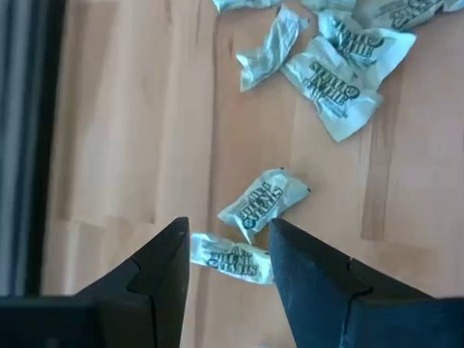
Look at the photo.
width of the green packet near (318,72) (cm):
3
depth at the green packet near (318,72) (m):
0.18
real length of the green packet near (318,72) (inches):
2
